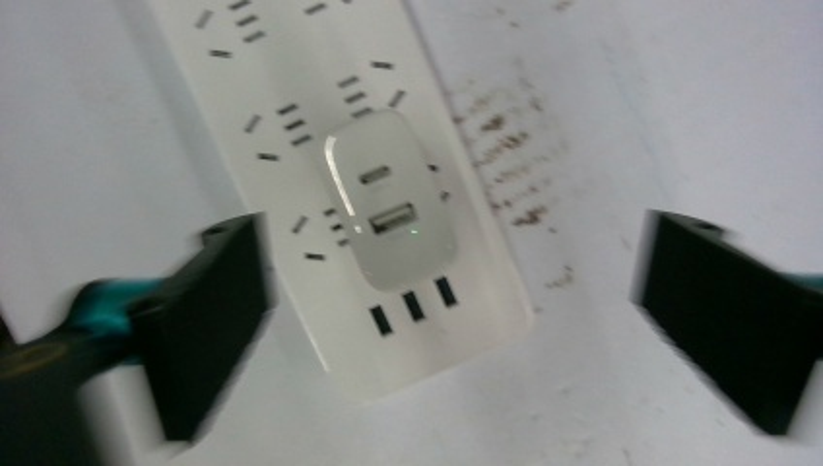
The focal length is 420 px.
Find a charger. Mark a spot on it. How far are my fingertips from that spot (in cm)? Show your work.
Where the fingertips would meet: pixel (444, 257), depth: about 11.2 cm
Charger: pixel (393, 199), depth: about 16.3 cm
Ahead = object depth - fingertip depth = 16.3 - 11.2 = 5.1 cm
Right of the fingertips: about -1.6 cm
Down from the fingertips: about -1.9 cm
Distance = sqrt(ahead^2 + right^2 + down^2) = sqrt(5.1^2 + (-1.6)^2 + (-1.9)^2) = 5.7 cm
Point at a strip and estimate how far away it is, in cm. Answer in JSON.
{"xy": [321, 175], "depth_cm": 16.2}
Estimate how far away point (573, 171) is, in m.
0.192
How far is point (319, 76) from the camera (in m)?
0.159
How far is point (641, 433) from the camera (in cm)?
20.3
